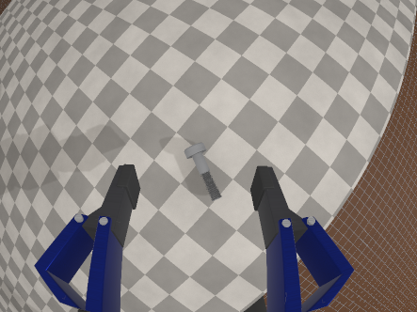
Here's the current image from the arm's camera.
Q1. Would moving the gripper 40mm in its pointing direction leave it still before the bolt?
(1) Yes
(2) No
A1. 1

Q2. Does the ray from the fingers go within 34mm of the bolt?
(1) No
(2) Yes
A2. 1

